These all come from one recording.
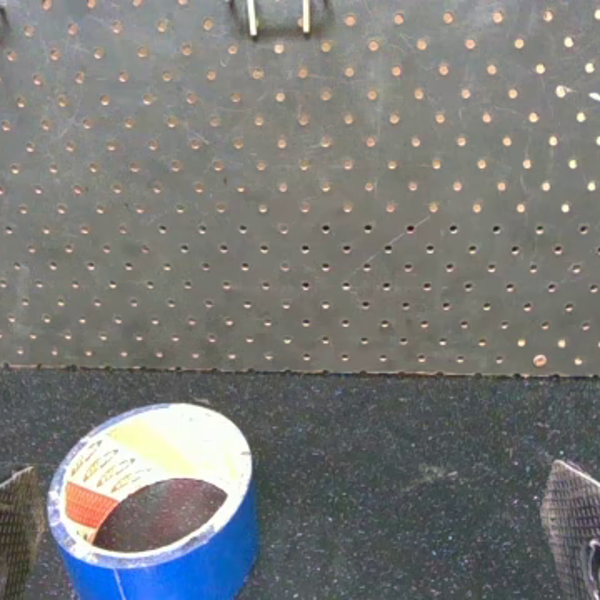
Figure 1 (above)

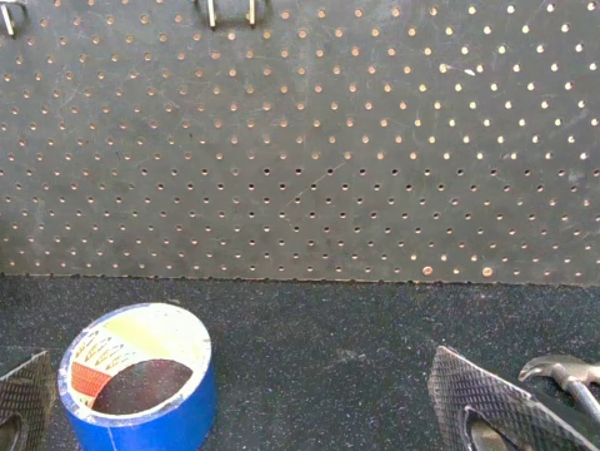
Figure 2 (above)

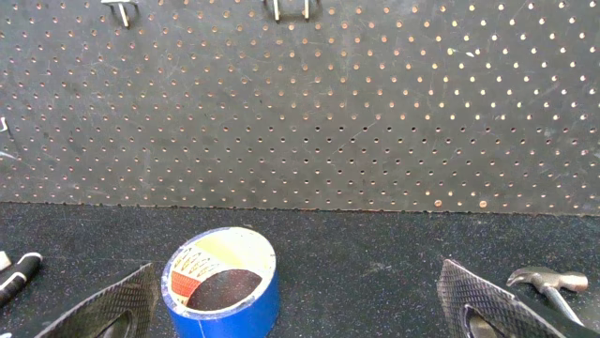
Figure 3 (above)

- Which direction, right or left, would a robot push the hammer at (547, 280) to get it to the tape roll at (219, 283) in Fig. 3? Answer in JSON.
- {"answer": "left"}
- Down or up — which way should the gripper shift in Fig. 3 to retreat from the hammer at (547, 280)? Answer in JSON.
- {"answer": "up"}
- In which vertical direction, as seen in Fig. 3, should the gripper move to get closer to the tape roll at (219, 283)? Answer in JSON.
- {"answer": "down"}
